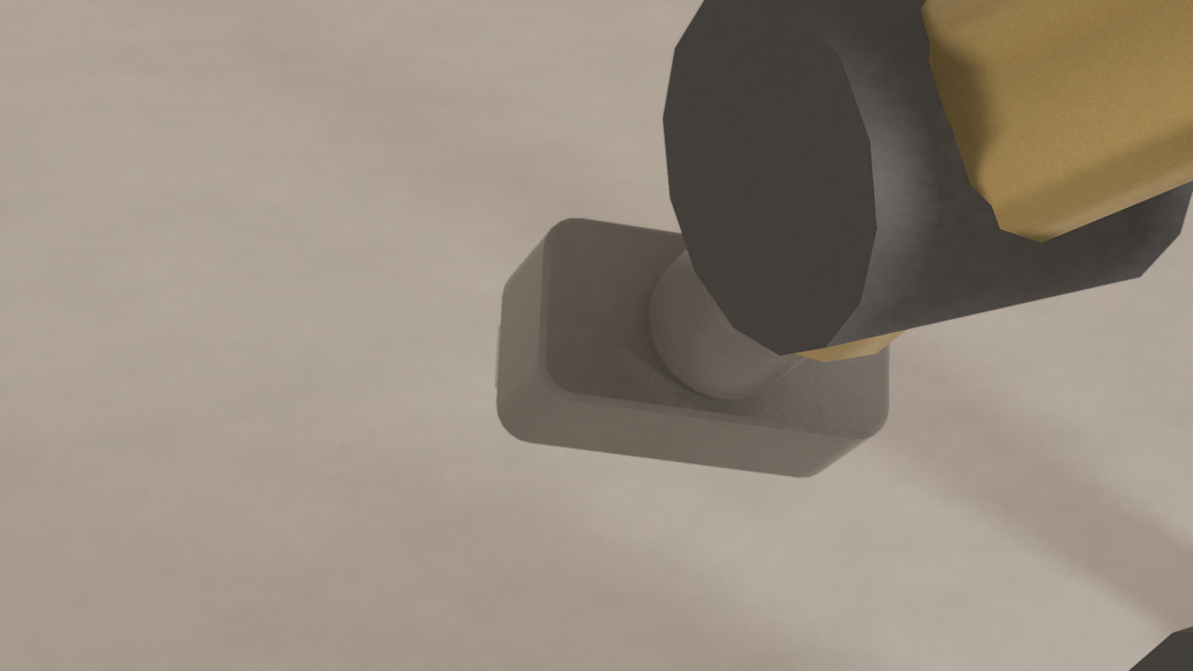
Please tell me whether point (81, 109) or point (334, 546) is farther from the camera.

Point (81, 109) is the more distant one.

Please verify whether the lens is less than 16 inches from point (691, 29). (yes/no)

No.

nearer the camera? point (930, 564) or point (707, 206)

Going with point (707, 206).

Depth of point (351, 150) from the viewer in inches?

Its depth is about 62.8 inches.

